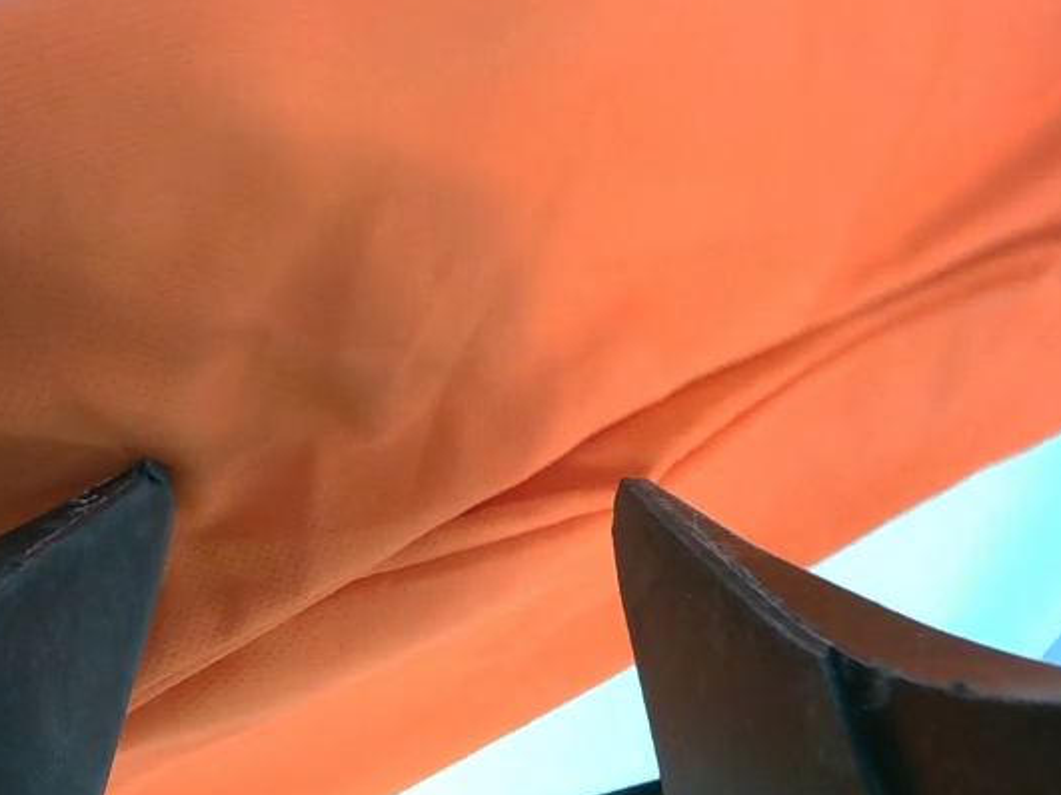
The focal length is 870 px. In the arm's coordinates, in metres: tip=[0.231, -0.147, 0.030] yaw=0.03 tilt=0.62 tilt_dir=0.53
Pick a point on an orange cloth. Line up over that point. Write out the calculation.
Orange cloth: at (428, 214)
Where the gripper would land: (334, 434)
Offset right in the image ≈ 0.021 m
Offset up in the image ≈ 0.038 m
Image right, in the arm's axes = (cos(yaw), sin(yaw)) = (cos(0.03), sin(0.03)) = (1.000, 0.030)
Image up, in the arm's axes = (-sin(yaw), cos(yaw)) = (-0.030, 1.000)
Move = offset right × image right + offset up × image up = 0.021 × (1.000, 0.030) + 0.038 × (-0.030, 1.000) = (0.020, 0.039) m
Target = tip + move = (0.231, -0.147) + (0.020, 0.039) = (0.251, -0.108) m
Distance to move = √(0.020² + 0.039²) = 0.044 m
Lined up before moving (within 0.02 m)? 0.044 ≥ 0.02, so no
